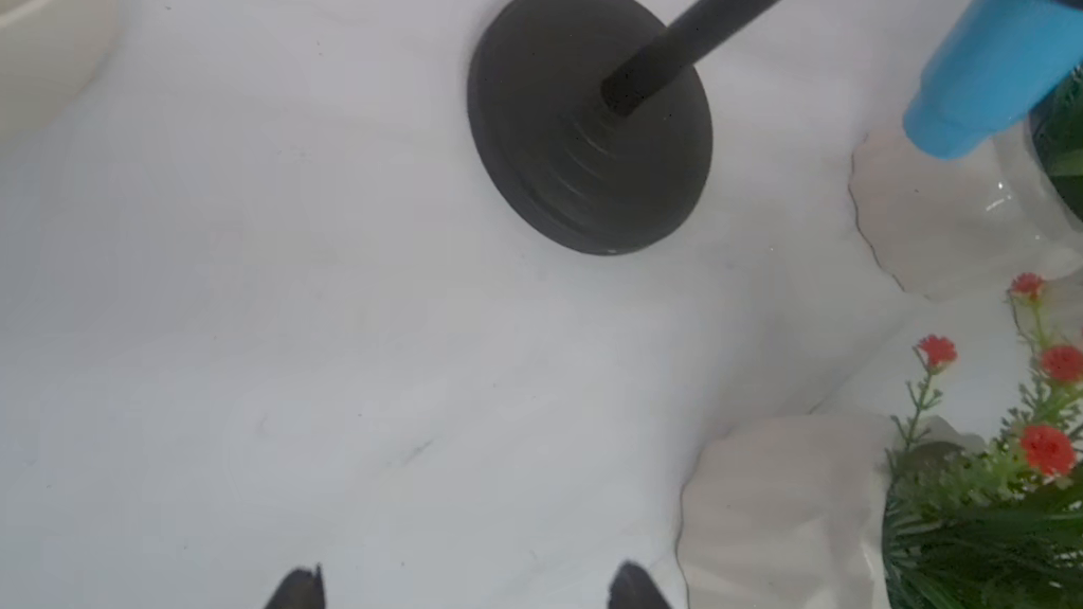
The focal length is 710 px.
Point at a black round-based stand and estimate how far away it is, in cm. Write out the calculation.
Pixel: (603, 176)
Edges: (511, 2), (665, 235)
Span in the image = sqrt((665 - 511)^2 + (235 - 2)^2) = 279 px
Actual span: about 10.8 cm
Depth = focal length * actual span / span in the image = 710 * 10.8 / 279 = 27.5 cm
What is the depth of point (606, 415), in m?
0.27
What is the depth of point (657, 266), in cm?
29.7
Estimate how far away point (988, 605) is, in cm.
18.3
